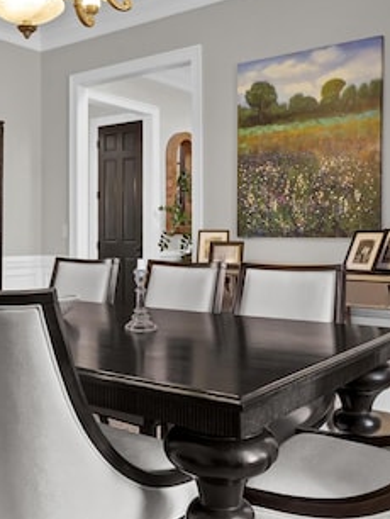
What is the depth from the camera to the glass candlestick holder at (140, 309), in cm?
220.7
